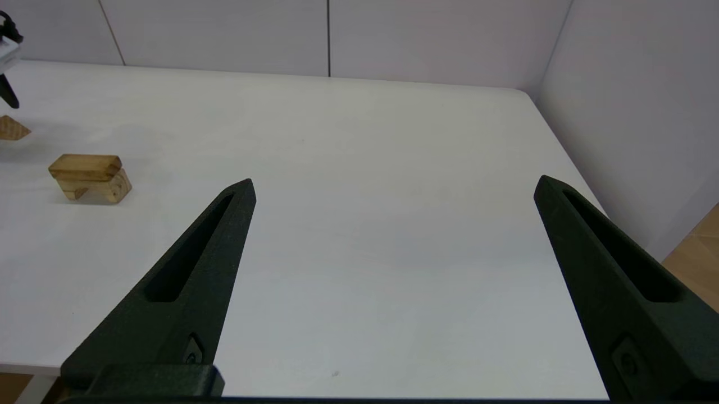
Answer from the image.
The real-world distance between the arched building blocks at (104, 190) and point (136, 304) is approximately 37.4 centimetres.
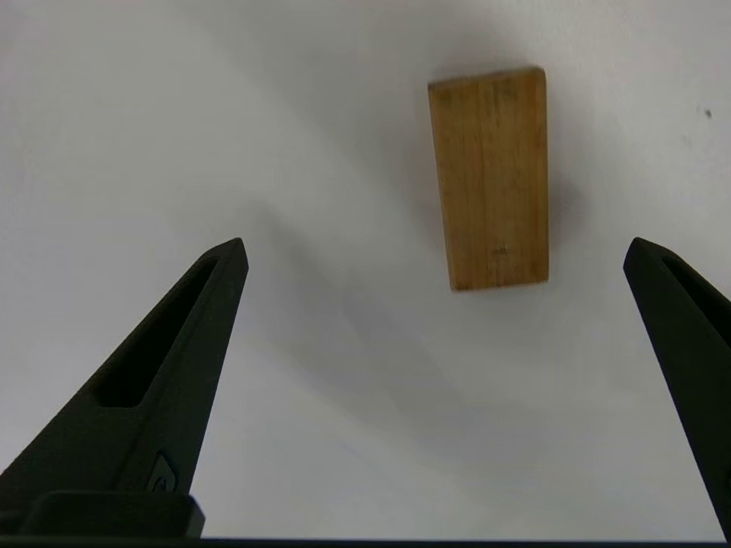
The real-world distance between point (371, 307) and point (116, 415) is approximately 12.8 centimetres.
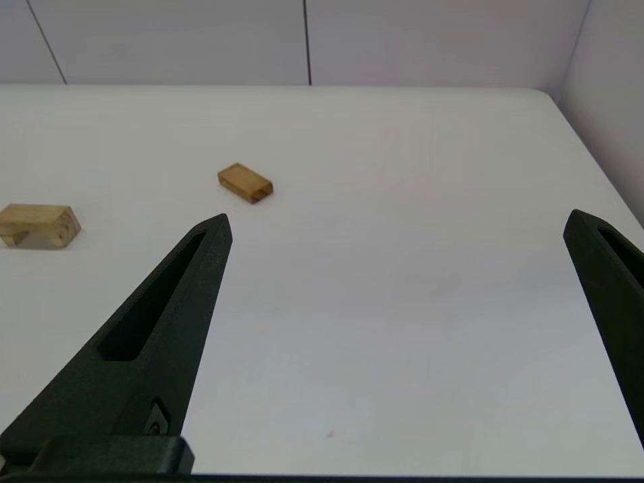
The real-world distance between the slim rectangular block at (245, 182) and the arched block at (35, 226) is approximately 18.6 centimetres.
